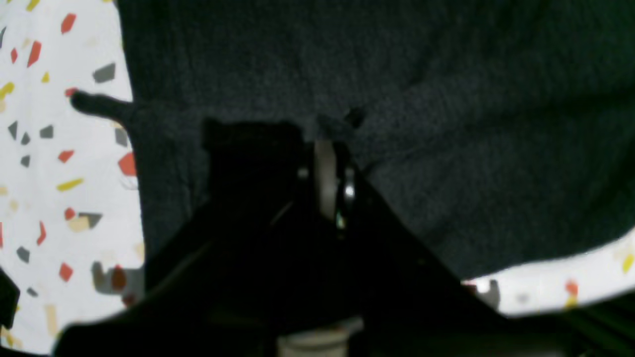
Camera distance of the point at column 509, row 191?
[A] 8.7 centimeters
[B] 3.3 centimeters
[C] 14.2 centimeters
[D] 5.3 centimeters
-> [C]
Camera distance of the point at column 525, row 141?
[A] 7.4 centimeters
[B] 14.0 centimeters
[C] 3.9 centimeters
-> [B]
Camera distance of the point at column 233, row 97?
[A] 14.8 centimeters
[B] 1.5 centimeters
[C] 6.9 centimeters
[D] 3.2 centimeters
-> [A]
Camera distance of the point at column 494, row 129?
[A] 14.0 centimeters
[B] 8.2 centimeters
-> [A]
Camera distance of the point at column 494, row 155?
[A] 14.0 centimeters
[B] 9.2 centimeters
[C] 21.2 centimeters
[D] 32.1 centimeters
-> [A]
Camera distance of the point at column 611, row 94?
[A] 8.4 centimeters
[B] 13.7 centimeters
[C] 22.1 centimeters
[D] 5.2 centimeters
-> [B]
